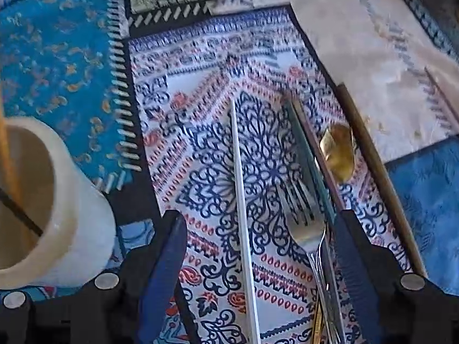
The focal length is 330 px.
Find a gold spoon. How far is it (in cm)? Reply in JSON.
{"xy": [338, 146], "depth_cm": 25.2}
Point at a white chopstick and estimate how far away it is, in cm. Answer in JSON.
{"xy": [245, 251], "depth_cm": 21.5}
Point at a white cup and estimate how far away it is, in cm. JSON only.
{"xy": [18, 197], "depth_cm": 15.3}
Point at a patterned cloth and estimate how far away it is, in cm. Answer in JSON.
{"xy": [201, 90], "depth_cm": 27.2}
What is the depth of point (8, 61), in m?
0.27
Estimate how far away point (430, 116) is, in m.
0.29
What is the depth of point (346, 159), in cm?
25.1
